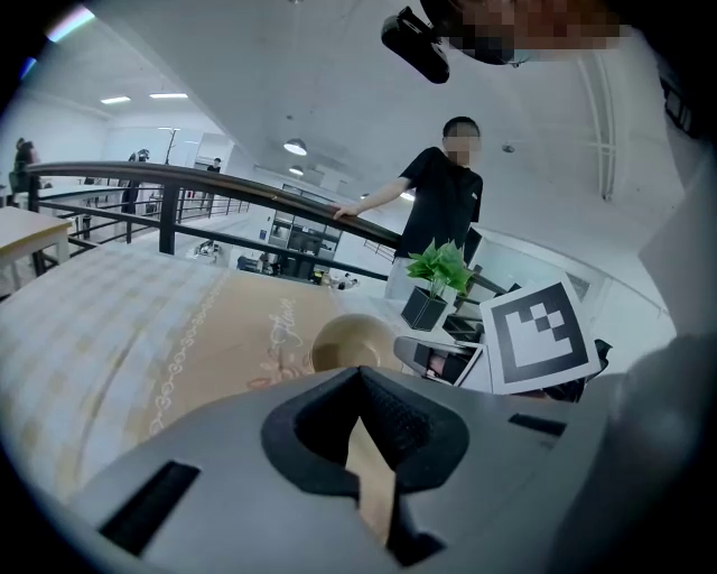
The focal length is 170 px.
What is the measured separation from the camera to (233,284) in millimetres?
387

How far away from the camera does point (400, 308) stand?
0.71 meters

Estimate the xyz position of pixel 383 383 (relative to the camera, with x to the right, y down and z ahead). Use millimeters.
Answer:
(14, 54, 82)

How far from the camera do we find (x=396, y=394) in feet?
0.24

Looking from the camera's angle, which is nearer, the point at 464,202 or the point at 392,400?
the point at 392,400

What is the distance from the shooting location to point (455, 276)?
40.8 centimetres

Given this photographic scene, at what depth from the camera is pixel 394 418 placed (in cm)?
6.9

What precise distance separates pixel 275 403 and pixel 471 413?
0.264 ft

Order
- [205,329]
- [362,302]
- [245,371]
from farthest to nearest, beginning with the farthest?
[362,302] → [205,329] → [245,371]

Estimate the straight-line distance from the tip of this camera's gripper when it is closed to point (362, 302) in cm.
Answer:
51.6

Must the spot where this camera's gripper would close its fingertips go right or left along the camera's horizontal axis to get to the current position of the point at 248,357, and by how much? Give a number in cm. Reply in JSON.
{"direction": "left", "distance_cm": 17.4}

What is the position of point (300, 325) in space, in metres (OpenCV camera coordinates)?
(-0.122, 0.092, 0.355)

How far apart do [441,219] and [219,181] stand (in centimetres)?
91.1

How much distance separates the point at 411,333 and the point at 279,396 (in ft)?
1.67

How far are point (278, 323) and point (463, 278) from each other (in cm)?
46.0

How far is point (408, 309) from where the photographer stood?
1.931 feet

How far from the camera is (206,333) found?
22.0 centimetres

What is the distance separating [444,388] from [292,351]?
0.870 feet

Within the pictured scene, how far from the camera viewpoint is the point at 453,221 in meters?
0.68

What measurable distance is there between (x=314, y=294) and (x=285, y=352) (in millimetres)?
280

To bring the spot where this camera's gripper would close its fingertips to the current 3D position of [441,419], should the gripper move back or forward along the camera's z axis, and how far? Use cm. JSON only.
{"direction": "back", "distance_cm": 6.0}

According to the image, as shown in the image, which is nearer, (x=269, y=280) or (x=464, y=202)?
(x=269, y=280)

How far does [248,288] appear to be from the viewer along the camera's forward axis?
39.9cm

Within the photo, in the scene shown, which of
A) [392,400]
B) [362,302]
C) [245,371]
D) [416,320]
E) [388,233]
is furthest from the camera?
[388,233]

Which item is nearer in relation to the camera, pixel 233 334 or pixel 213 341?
pixel 213 341

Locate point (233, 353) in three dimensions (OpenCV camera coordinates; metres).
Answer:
(-0.187, 0.107, 0.215)

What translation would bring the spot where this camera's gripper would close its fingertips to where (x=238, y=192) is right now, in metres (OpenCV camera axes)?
(-0.436, -0.384, 0.388)
